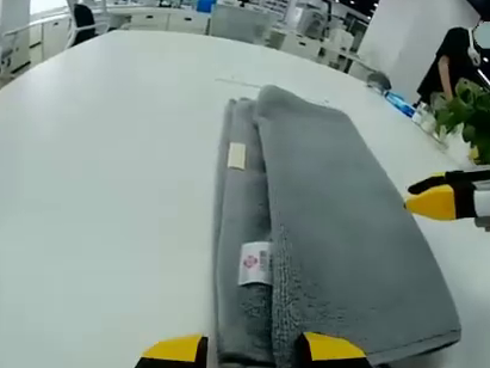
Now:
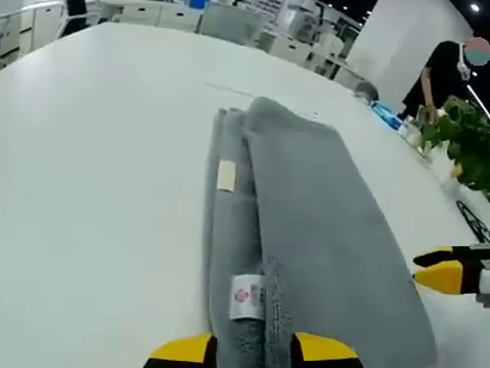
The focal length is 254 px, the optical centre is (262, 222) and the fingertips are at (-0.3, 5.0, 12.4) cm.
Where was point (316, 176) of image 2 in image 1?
[327, 154]
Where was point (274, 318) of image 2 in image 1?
[281, 280]
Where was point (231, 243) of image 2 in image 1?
[241, 215]
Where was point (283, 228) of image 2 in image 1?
[293, 207]
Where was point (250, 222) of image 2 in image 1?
[260, 196]
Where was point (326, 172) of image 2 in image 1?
[337, 151]
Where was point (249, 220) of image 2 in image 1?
[259, 194]
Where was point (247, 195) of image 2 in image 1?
[257, 172]
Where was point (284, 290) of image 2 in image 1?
[294, 255]
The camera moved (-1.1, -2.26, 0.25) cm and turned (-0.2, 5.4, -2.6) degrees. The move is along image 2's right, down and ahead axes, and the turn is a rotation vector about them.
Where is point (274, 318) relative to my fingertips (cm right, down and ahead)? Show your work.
Match in image 1: (281, 280)
Lens distortion: too large to triangulate
Depth by eye ≈ 14.5 cm
Right of the camera ≈ 0.7 cm
Down from the camera ≈ 5.8 cm
From the fingertips = (right, down, depth) − fingertips = (0.7, 5.8, 14.5) − (-0.3, 5.0, 12.4) = (1.0, 0.8, 2.1) cm
Would the fingertips close on that exact spot? no
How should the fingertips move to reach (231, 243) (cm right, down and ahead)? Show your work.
Match in image 1: (241, 215)
Lens distortion: small
Corrected for the turn = (241, 215) rotated by (0.2, -5.4, 2.6) degrees = (217, 213)
Parallax in y = 213 − 243 = -30 px
Pixels from centre = 213 − 222 = -9 px
Depth = (focal length × move down − pixels from centre × move ahead) / parallax = (254 × (-2.26) − (-9) × 0.25) / (-30) = (-574.04 − (-2.25)) / (-30) = -571.79 / (-30) = 19.1 cm
Right of the camera = (x − centre x) × depth / focal length = (231 − 262) × 19.1 / 254 = -2.3 cm
Down from the camera = (y − centre y) × depth / focal length = (243 − 222) × 19.1 / 254 = 1.6 cm
From the fingertips = (right, down, depth) − fingertips = (-2.3, 1.6, 19.1) − (-0.3, 5.0, 12.4) = (-2.0, -3.4, 6.7) cm
Would the fingertips close on that exact spot? no
